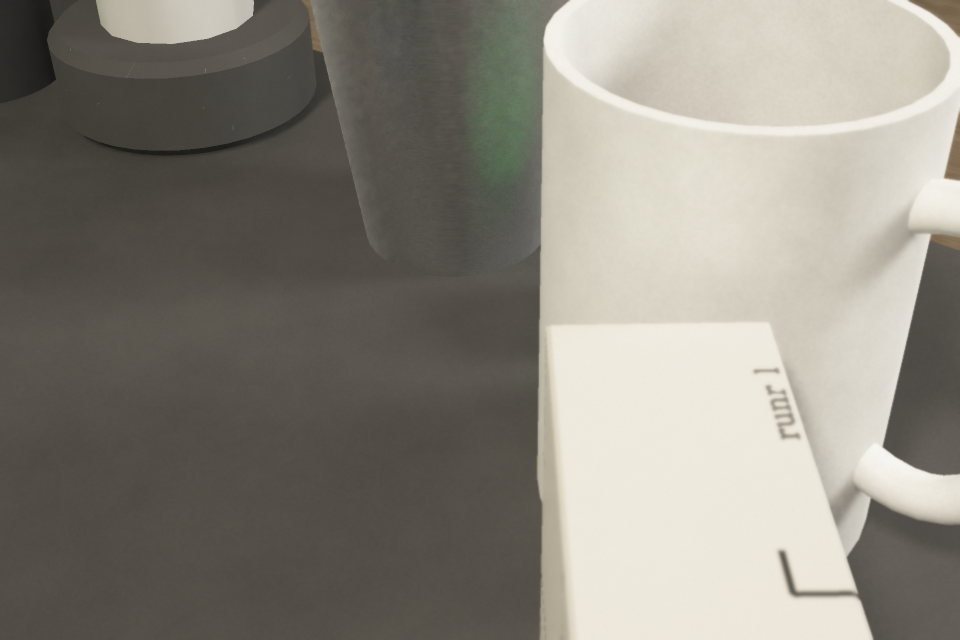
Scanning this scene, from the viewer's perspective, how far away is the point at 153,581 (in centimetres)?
27.6

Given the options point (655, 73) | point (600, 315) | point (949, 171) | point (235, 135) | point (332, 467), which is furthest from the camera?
point (949, 171)

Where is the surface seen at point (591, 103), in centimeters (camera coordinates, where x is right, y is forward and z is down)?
(1.9, 21.8, -3.8)

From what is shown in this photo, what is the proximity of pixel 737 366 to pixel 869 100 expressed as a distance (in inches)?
3.59

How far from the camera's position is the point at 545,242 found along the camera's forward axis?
253 mm

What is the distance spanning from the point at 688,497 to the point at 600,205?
68mm

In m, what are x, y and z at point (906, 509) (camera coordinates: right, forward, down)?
(0.087, 0.254, 0.039)

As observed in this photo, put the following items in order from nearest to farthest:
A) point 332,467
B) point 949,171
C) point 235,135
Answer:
point 332,467, point 235,135, point 949,171

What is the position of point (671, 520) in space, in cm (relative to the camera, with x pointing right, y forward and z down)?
(2.7, 17.3, 2.8)

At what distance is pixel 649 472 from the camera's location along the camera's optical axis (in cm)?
18.1

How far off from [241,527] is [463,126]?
12.2 centimetres

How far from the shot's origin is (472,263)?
14.57 inches

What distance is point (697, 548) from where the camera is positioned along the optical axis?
0.168 meters

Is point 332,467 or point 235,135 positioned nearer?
point 332,467

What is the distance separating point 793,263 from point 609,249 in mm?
33

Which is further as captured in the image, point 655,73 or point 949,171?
point 949,171

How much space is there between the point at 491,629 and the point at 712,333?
3.60 inches

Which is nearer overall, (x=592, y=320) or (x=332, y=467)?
(x=592, y=320)

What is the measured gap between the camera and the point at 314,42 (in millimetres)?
2802

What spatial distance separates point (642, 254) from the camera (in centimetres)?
22.5

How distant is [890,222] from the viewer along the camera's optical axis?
22.0cm

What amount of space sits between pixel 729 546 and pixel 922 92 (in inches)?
4.71

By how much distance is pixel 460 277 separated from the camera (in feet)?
1.222
